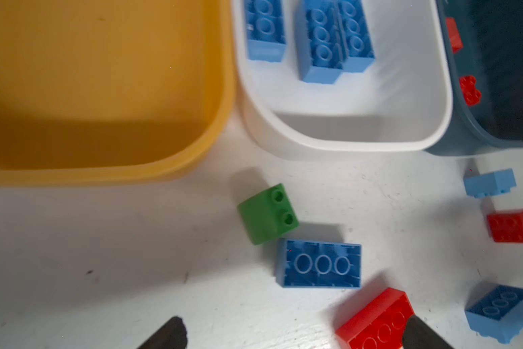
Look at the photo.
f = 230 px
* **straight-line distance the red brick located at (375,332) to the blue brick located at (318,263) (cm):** 6.7
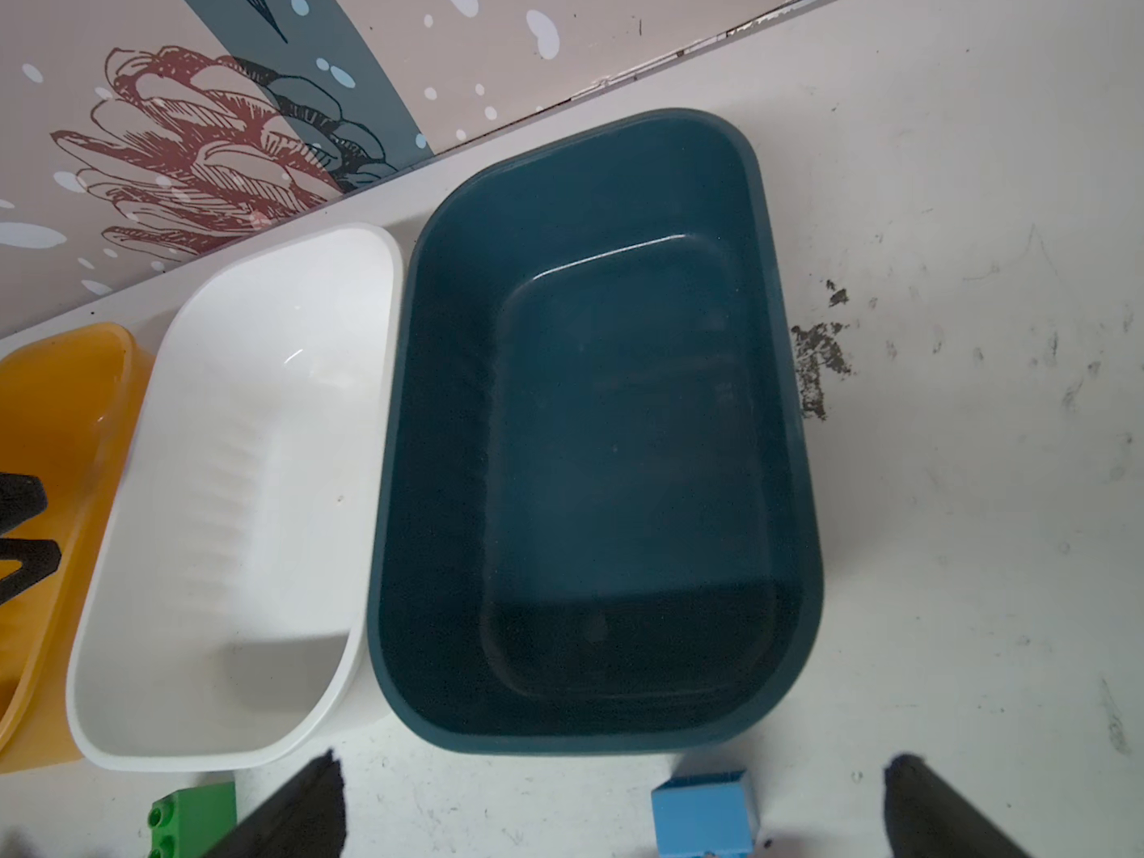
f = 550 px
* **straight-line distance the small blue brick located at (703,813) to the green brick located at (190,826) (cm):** 24.2
